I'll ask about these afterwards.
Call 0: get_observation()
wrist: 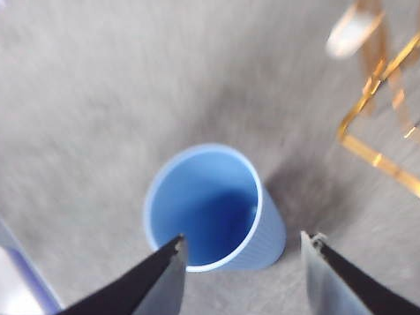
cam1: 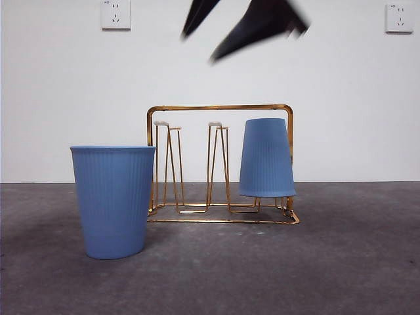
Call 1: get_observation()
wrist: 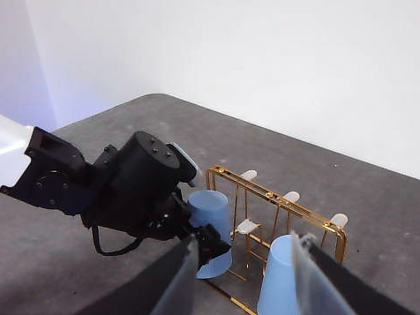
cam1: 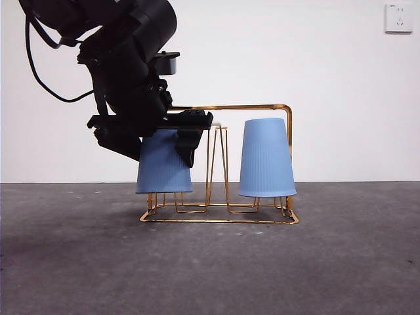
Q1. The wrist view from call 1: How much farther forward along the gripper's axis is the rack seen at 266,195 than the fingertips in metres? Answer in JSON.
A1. {"answer_m": 0.369}

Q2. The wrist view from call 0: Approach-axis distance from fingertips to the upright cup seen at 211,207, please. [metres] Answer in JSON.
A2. {"answer_m": 0.172}

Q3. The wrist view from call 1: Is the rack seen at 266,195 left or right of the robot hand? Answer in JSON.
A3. {"answer": "right"}

